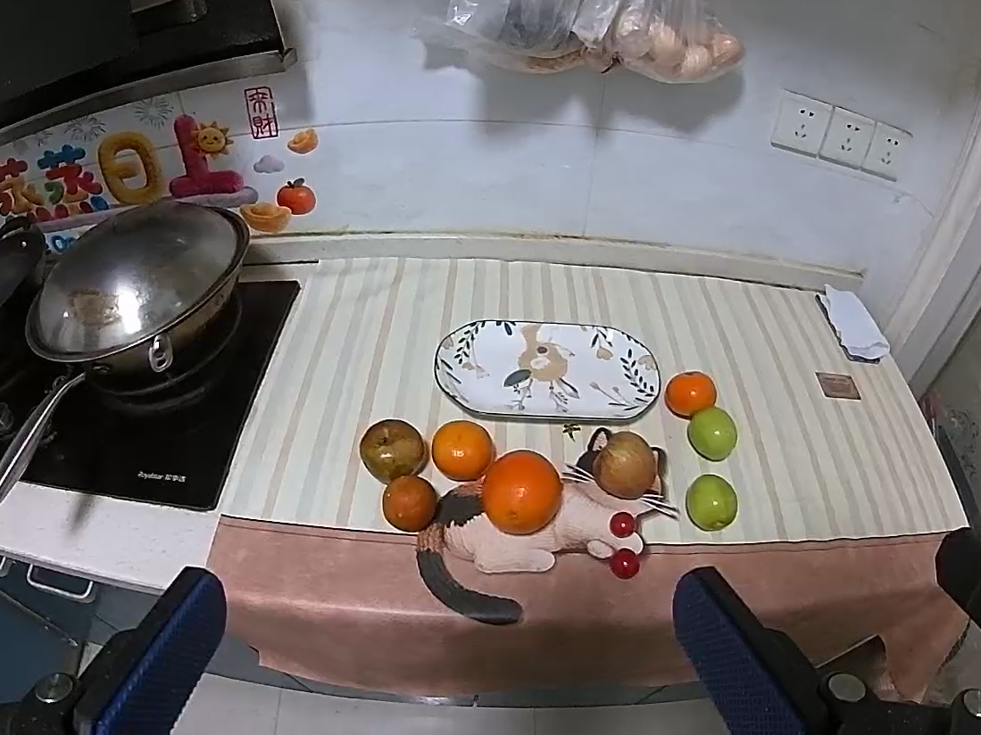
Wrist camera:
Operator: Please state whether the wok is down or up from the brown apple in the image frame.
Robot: up
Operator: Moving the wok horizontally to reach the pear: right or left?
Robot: right
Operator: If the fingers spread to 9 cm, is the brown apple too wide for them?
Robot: nope
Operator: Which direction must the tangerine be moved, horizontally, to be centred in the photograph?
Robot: left
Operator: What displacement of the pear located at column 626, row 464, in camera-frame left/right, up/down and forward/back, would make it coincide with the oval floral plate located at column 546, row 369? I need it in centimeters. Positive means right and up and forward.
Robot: -5.6, +10.6, +14.9
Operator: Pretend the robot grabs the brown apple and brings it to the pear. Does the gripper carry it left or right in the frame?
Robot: right
